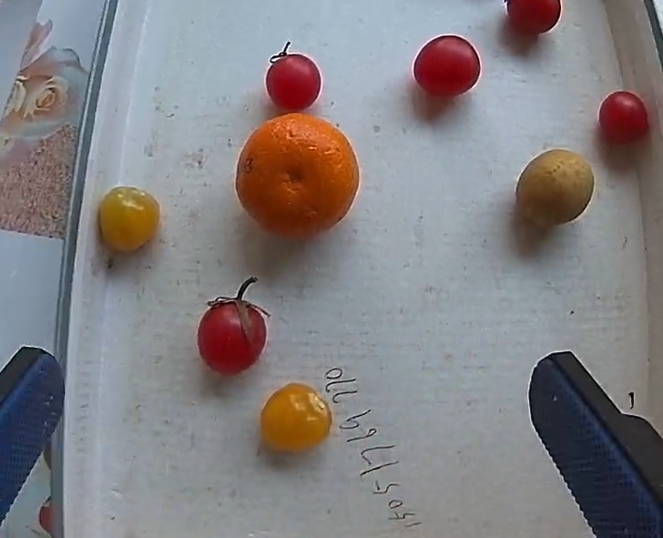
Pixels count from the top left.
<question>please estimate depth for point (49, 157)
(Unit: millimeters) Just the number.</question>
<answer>201</answer>
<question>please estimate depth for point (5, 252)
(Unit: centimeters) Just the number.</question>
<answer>19.7</answer>
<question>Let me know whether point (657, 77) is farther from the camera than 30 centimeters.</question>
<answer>No.</answer>
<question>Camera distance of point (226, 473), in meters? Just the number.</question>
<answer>0.181</answer>
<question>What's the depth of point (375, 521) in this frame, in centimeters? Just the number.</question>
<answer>17.9</answer>
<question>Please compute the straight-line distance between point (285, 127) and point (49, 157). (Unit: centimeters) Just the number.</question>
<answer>10.6</answer>
